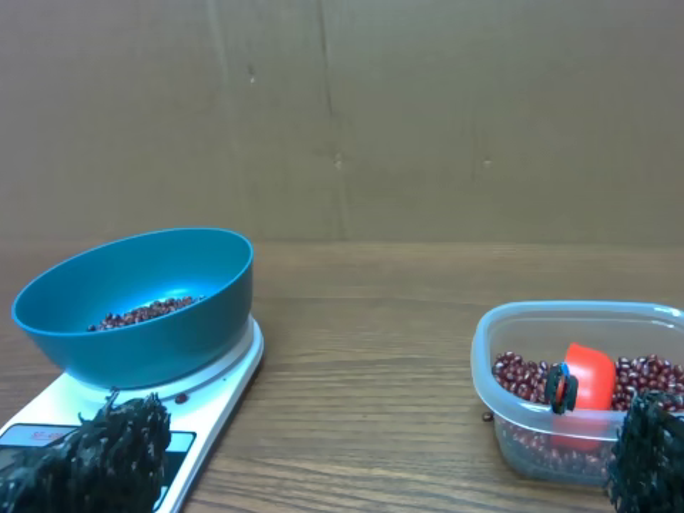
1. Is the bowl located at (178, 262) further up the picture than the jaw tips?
Yes.
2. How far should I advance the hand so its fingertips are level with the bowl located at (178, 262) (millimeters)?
About 317 mm.
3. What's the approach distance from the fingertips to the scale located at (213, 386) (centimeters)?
20.5 cm or so.
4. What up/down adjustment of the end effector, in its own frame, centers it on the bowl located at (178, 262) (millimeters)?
It's 116 mm down in the gripper's frame.
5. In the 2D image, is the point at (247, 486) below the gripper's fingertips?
Yes.
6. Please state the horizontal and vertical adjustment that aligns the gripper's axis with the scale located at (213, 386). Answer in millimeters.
It's 142 mm left and 167 mm down.
